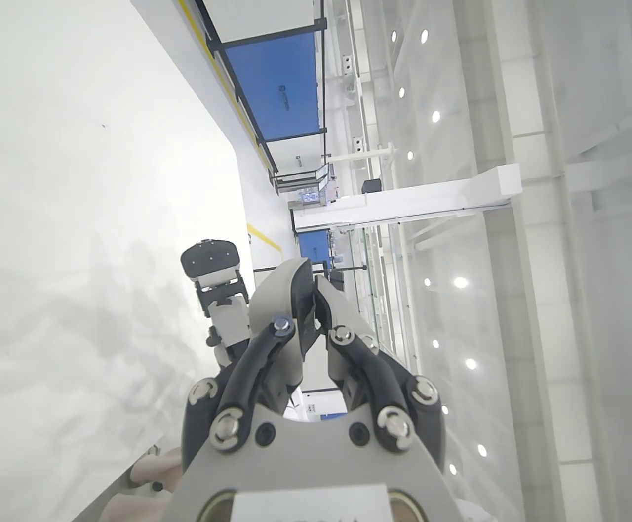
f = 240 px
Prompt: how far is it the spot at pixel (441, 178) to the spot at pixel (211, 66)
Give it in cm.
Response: 320.1 cm

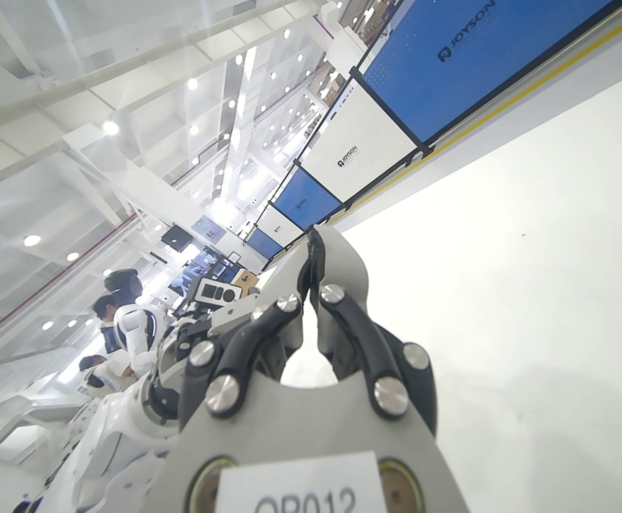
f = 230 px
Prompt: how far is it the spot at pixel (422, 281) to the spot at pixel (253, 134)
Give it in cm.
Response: 809.8 cm

